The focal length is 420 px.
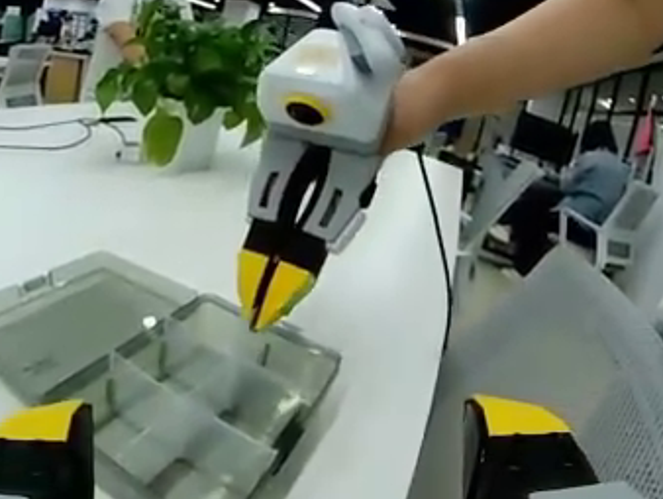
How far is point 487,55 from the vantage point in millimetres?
272

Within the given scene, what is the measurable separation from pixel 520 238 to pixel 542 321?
2832mm

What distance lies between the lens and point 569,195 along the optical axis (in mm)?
2364

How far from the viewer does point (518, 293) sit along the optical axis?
0.361m

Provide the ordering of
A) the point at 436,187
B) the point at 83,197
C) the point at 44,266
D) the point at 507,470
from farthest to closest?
the point at 436,187 → the point at 83,197 → the point at 44,266 → the point at 507,470

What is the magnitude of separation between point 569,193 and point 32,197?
2775 millimetres

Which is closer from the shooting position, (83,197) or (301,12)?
(83,197)

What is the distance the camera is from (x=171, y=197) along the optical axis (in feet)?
1.889

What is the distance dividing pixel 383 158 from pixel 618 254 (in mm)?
2433

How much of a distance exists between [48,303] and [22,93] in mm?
2808

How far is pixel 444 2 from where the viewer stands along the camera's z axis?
15.220ft

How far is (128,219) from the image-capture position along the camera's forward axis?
46.9cm

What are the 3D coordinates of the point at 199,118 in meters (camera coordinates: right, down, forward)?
(-0.222, -0.223, 0.654)

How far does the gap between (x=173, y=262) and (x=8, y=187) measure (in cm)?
29.8

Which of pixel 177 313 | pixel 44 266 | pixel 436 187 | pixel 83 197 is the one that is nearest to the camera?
pixel 177 313

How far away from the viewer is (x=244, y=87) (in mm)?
641

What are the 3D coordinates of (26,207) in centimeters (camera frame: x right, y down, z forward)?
(-37.7, -4.8, 41.1)

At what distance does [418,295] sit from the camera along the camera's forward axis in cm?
50.7

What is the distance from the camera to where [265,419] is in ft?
0.861

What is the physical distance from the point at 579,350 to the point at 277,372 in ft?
0.723

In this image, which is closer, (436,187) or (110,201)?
(110,201)

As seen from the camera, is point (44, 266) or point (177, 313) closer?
point (177, 313)

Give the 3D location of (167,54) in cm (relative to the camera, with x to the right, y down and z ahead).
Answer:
(-27.0, -33.0, 60.2)
